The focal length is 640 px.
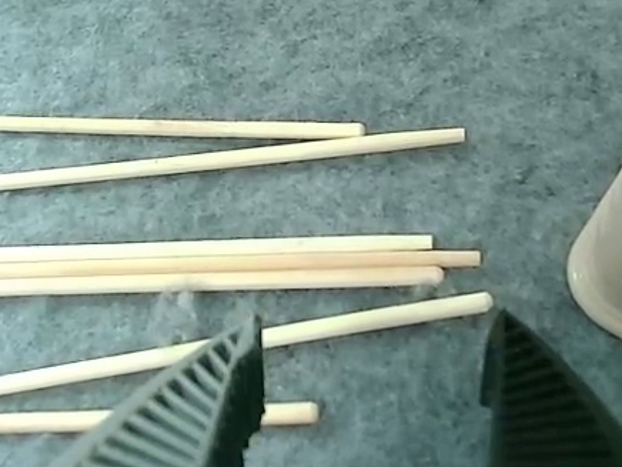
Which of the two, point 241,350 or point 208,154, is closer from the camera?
point 241,350

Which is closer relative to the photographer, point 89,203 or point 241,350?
point 241,350

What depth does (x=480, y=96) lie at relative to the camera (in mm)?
207

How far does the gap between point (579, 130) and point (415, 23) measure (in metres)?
0.069

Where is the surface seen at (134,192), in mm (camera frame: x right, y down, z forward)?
(-58, -14, 215)

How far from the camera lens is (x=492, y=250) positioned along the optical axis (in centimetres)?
18.3

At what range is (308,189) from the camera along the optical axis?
0.666ft

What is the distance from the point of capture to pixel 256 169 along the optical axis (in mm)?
210

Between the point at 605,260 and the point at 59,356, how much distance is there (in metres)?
0.155

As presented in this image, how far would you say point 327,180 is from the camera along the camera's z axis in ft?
0.667

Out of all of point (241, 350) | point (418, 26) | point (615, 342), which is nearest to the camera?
point (241, 350)

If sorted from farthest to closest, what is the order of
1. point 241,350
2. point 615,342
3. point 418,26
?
point 418,26 → point 615,342 → point 241,350

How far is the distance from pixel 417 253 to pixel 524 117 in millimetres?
59

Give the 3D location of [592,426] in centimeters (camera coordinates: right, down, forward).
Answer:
(4.0, 2.7, 9.1)

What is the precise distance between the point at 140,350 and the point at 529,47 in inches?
6.18

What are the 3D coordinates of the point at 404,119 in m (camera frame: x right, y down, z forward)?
(0.030, -0.037, 0.209)

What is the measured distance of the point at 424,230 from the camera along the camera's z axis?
190mm

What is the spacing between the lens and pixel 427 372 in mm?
171

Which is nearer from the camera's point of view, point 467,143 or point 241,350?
point 241,350

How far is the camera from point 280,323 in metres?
0.184

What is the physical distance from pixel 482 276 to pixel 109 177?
0.125 meters

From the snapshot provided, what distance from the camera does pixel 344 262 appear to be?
185mm

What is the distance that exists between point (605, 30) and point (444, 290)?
0.106 meters
